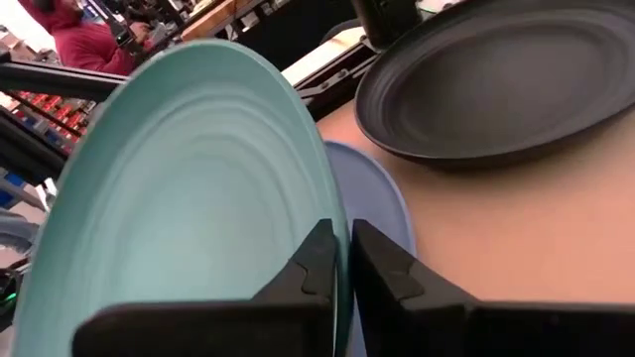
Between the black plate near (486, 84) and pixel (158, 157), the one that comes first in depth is pixel (158, 157).
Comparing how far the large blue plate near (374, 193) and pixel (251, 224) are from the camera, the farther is the large blue plate near (374, 193).
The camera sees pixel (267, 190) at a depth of 136mm.
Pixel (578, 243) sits 136mm from the camera.
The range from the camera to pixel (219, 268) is 143mm.
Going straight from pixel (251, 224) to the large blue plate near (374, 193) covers 82mm.
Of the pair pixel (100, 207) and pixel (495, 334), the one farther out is pixel (100, 207).
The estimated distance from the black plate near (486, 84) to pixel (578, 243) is 121mm.
